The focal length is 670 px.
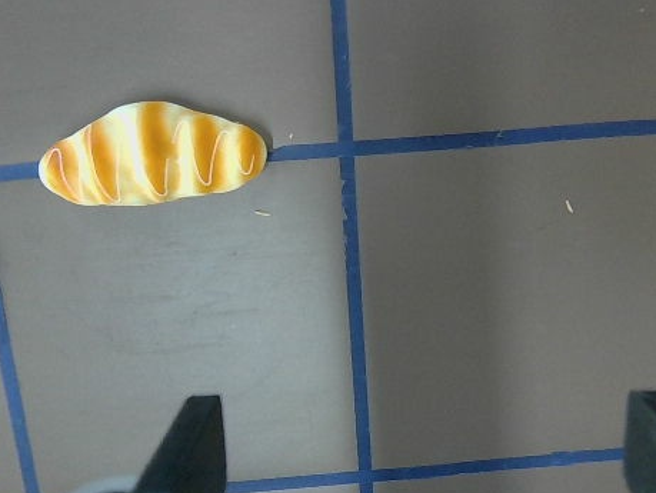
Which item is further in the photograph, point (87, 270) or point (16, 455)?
point (16, 455)

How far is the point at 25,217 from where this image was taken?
1.479 feet

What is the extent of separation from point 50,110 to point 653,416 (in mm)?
406

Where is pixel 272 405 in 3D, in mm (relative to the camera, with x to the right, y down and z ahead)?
(-39, 113, 479)

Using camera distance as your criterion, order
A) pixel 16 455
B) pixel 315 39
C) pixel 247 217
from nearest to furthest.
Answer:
1. pixel 315 39
2. pixel 247 217
3. pixel 16 455

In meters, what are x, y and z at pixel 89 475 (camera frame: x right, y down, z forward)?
(-0.172, 0.165, 0.496)

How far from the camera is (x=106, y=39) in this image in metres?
0.422

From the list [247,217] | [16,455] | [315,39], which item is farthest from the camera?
[16,455]

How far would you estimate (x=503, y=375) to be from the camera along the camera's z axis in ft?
1.542

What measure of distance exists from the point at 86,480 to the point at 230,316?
16.6cm

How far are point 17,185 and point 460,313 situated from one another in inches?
11.99

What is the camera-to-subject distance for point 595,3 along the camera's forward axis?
408 millimetres

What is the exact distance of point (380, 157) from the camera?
43.5 cm

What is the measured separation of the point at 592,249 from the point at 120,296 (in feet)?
1.057

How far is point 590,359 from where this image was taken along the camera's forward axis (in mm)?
465

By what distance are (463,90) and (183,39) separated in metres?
0.178

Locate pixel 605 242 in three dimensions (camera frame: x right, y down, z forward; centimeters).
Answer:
(18.9, -0.3, 44.5)

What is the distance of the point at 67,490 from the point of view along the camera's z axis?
49.9 cm

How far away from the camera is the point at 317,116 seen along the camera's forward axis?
43.0 centimetres

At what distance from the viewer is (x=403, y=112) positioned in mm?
428

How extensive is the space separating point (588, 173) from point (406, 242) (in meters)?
0.129

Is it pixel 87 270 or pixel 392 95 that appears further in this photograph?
pixel 87 270

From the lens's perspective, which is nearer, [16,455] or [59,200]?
[59,200]
